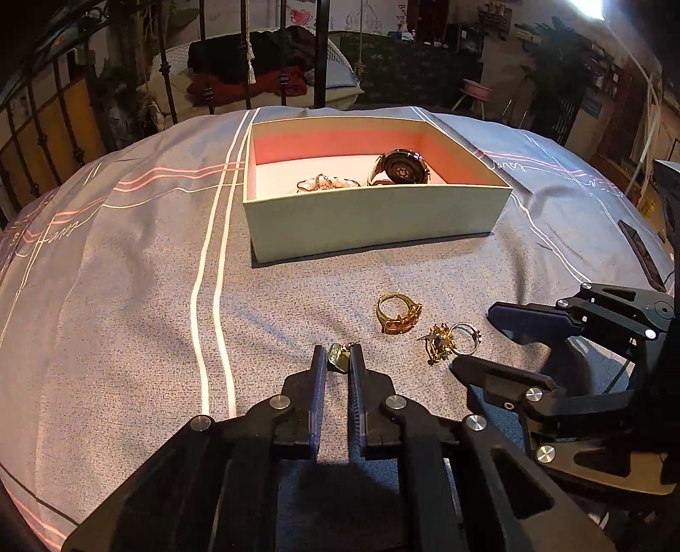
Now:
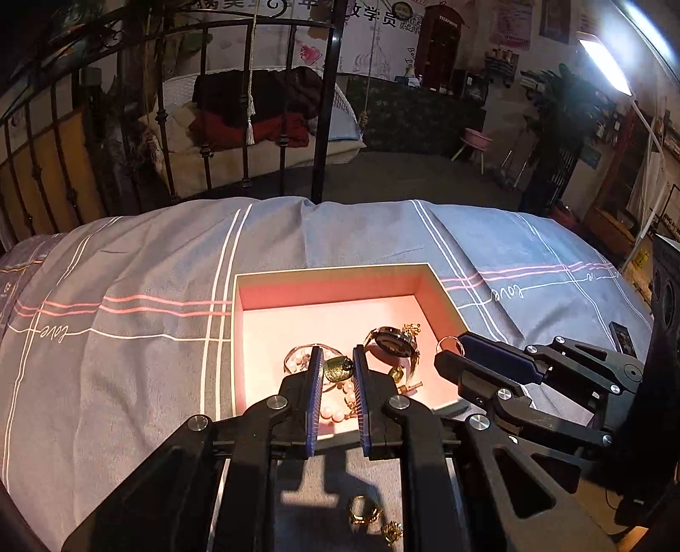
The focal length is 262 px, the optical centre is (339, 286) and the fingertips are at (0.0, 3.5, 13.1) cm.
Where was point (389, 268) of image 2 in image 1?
[391, 122]
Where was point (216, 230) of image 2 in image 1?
[228, 123]
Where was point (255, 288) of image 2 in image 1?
[269, 140]
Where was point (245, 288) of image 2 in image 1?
[259, 140]
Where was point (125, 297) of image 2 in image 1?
[139, 176]
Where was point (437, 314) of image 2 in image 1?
[443, 158]
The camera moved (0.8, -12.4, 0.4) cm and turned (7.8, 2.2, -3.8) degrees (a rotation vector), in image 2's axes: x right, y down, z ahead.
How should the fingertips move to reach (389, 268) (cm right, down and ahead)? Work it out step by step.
Match in image 1: (391, 122)
Lens distortion: too large to triangulate
Estimated depth: about 26.2 cm
Right of the camera = (x - centre x) * depth / focal length = (389 - 339) * 26.2 / 262 = 5.0 cm
Down from the camera = (y - centre y) * depth / focal length = (268 - 286) * 26.2 / 262 = -1.8 cm
From the fingertips = (right, down, depth) - fingertips = (5.0, -1.8, 26.2) - (0.0, 3.5, 13.1) = (5.0, -5.3, 13.1) cm
Would the fingertips close on that exact spot? no
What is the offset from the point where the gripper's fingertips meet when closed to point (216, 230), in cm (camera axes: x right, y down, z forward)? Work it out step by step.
Match in image 1: (228, 123)
Lens distortion: too large to triangulate
Estimated depth: about 31.0 cm
Right of the camera: about -16.1 cm
Down from the camera: about -7.3 cm
From the fingertips = (right, down, depth) - fingertips = (-16.1, -7.3, 31.0) - (0.0, 3.5, 13.1) = (-16.1, -10.8, 17.9) cm
Would the fingertips close on that exact spot? no
